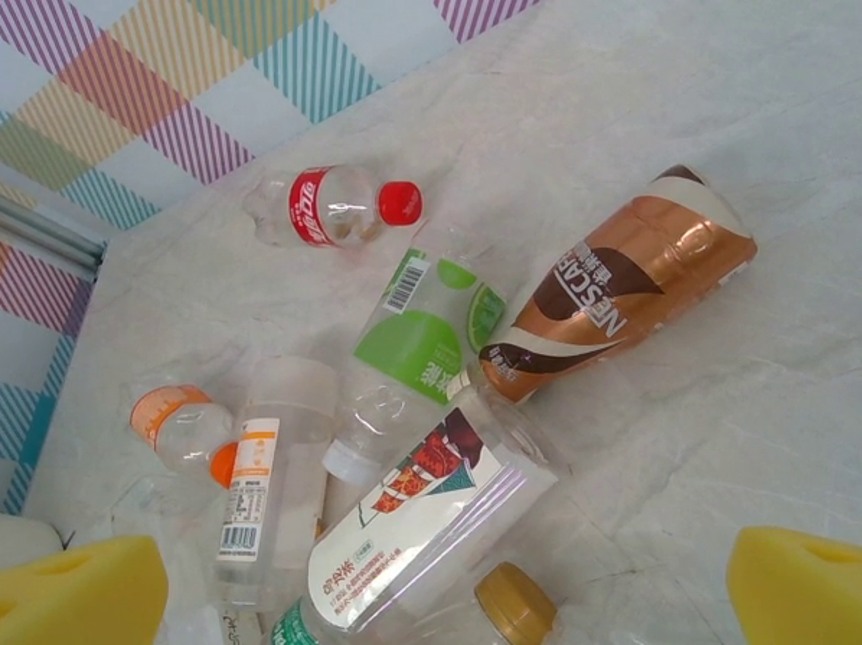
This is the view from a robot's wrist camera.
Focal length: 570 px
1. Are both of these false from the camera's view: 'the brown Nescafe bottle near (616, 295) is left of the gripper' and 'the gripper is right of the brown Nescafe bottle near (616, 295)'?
Yes
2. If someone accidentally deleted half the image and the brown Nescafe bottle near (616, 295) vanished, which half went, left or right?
Right
